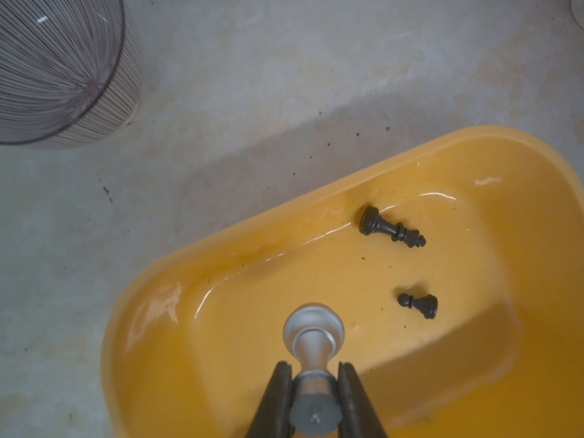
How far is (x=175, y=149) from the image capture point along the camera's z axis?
18.9cm

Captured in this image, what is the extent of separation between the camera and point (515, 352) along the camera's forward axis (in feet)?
0.512

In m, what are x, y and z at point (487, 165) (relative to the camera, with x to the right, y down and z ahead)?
(0.108, -0.027, 0.130)

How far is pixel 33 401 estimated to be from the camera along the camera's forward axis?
178 mm

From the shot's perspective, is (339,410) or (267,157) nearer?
(339,410)

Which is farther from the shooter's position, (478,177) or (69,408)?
(69,408)

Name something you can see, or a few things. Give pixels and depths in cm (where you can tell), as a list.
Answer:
- pawn [419,306]: 15.7 cm
- ribbed glass bowl [36,71]
- yellow storage box [556,246]: 12.4 cm
- counter [271,76]: 18.9 cm

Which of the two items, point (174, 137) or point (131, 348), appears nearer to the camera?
point (131, 348)

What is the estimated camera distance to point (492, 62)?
0.181 metres

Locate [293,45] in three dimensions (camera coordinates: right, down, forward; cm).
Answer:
(0.2, -12.3, 19.1)

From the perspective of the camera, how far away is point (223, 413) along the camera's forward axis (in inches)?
6.50

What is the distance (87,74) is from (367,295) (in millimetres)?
244

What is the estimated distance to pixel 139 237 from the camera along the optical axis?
0.605ft

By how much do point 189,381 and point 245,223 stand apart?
11.6cm

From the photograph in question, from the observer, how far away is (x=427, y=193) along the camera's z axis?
0.555 feet

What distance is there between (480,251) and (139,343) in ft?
0.716

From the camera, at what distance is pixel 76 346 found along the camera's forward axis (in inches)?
7.09

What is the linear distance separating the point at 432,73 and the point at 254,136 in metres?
0.141
